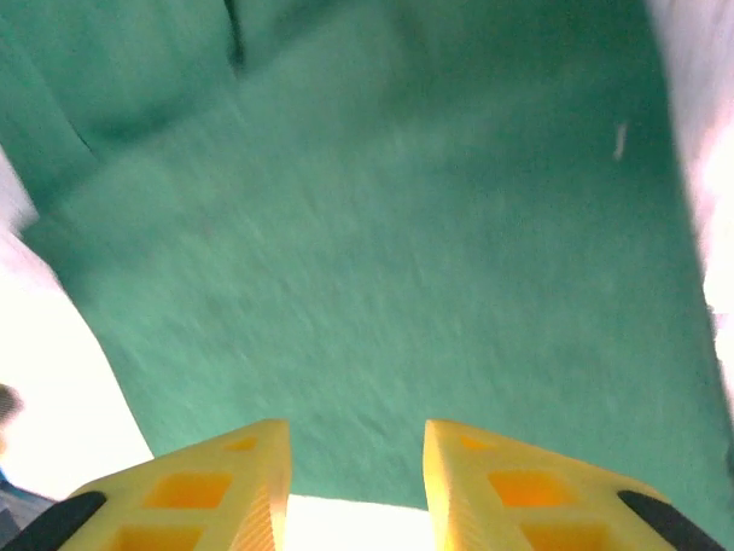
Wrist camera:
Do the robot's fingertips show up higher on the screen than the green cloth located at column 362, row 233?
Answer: no
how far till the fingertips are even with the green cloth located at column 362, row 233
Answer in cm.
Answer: 9.8 cm
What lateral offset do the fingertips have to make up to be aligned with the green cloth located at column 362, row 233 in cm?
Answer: 0.3 cm to the right
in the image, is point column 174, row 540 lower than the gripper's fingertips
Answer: yes
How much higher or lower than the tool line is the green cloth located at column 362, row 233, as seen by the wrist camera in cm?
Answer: 0.4 cm up
